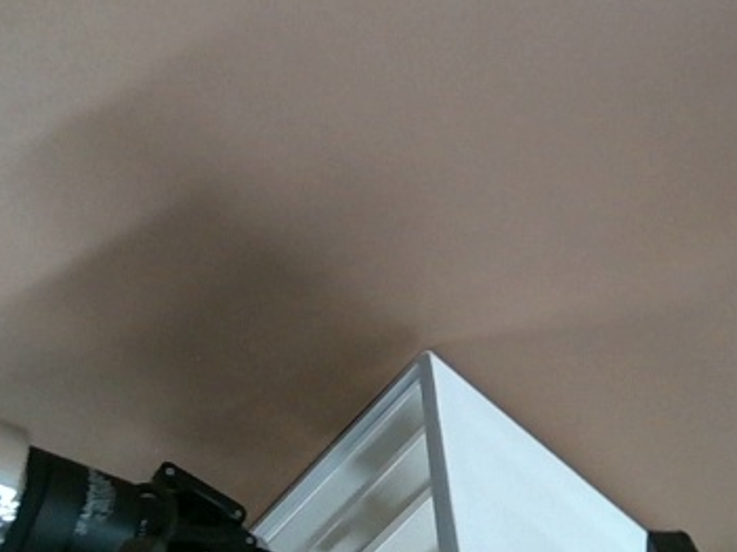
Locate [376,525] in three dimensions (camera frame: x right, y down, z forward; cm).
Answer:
(0.6, 14.3, 47.1)

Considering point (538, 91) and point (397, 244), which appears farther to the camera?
point (397, 244)

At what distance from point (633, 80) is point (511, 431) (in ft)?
0.817

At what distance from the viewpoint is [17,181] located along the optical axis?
538 millimetres

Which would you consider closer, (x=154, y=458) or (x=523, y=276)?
(x=523, y=276)

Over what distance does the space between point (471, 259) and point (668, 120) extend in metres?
0.160

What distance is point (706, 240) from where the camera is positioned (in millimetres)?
541

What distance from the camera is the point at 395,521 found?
456 millimetres

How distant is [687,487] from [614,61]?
1.096 ft

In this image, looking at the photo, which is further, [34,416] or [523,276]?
[34,416]

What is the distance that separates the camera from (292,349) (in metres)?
0.575

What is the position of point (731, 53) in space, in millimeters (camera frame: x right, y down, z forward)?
(234, -144, 497)

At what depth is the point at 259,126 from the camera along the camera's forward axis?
52.2cm

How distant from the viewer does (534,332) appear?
1.862ft

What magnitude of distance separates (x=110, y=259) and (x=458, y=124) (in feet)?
0.803

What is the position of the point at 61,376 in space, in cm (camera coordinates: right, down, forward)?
(-20.8, 6.9, 58.5)

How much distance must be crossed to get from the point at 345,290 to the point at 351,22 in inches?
6.96

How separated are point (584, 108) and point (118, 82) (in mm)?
292

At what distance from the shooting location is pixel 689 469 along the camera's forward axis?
605 mm

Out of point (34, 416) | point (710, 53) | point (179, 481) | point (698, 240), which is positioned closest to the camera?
point (179, 481)

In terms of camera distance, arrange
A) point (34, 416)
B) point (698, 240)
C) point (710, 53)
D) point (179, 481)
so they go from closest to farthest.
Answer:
point (179, 481)
point (710, 53)
point (698, 240)
point (34, 416)

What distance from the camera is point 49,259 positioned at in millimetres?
556

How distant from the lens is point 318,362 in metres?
0.578
